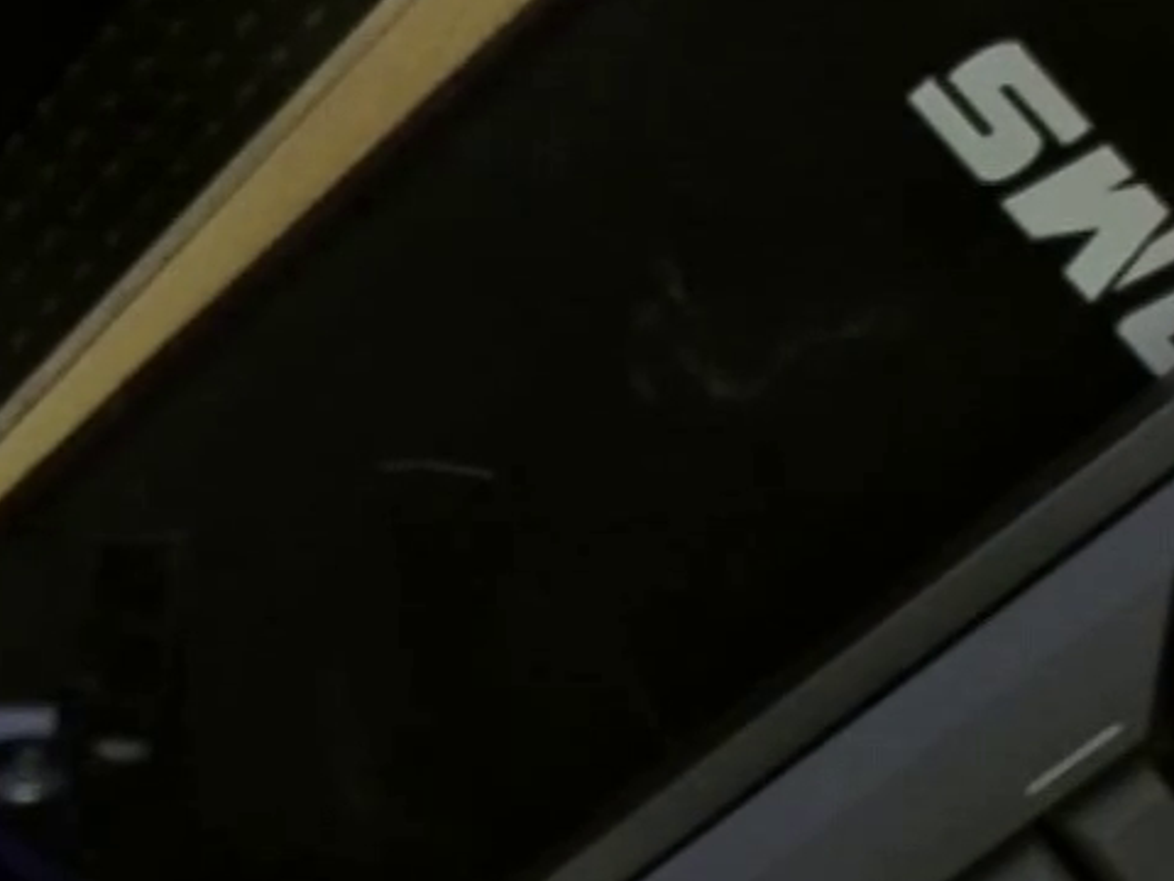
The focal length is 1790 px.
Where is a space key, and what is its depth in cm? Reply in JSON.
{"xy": [1004, 686], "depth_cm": 20.3}
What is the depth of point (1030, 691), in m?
0.201
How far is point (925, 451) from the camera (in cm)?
22.2
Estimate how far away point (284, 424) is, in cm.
22.9
